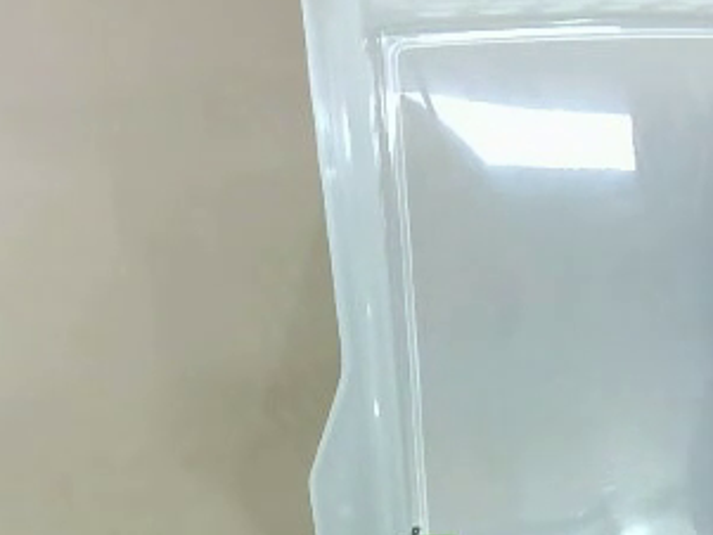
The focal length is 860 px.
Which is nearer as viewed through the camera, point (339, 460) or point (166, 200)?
point (339, 460)

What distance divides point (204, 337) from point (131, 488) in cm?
5.2

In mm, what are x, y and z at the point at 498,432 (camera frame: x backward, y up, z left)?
(-203, -40, -34)

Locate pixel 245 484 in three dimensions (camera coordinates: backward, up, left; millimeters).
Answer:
(-228, -59, 31)

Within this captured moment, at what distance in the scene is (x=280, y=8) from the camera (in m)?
0.19

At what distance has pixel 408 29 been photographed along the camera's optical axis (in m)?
0.17

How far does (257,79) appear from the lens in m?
0.20

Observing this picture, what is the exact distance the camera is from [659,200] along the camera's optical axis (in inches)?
7.36

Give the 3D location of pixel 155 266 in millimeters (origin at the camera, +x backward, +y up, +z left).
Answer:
(-214, 1, 51)

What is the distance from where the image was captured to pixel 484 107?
18.2 cm

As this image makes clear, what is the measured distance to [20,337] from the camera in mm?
221

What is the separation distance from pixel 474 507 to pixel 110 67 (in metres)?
0.14

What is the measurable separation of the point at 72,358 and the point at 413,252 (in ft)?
0.32

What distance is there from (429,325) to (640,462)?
66mm

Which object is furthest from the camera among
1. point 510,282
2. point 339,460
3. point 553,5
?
point 510,282

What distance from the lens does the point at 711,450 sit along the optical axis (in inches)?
7.98

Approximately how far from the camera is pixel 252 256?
211 millimetres

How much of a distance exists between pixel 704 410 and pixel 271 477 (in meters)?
0.12

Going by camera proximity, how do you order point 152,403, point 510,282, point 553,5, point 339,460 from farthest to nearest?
point 152,403 > point 510,282 > point 553,5 > point 339,460

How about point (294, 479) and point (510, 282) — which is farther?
point (294, 479)

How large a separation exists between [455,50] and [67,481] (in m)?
0.16

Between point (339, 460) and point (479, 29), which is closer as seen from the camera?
point (339, 460)

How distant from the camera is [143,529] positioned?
0.769 ft
